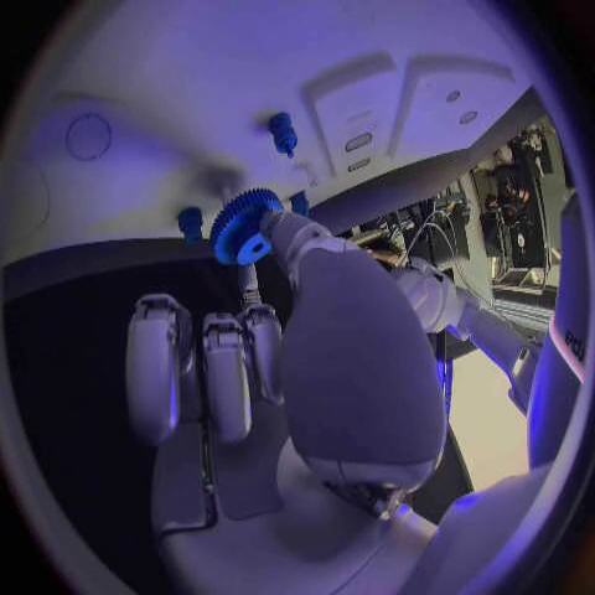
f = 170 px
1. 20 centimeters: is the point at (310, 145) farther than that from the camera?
No
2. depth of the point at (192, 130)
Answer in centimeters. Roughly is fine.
About 6 centimeters from the camera.
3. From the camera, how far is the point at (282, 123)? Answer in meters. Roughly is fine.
I'd say 0.08 meters.
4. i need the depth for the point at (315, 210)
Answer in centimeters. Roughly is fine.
Roughly 26 centimeters from the viewpoint.
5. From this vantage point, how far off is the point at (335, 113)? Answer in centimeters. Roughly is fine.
I'd estimate 8 centimeters.
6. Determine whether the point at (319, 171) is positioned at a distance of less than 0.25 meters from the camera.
Yes
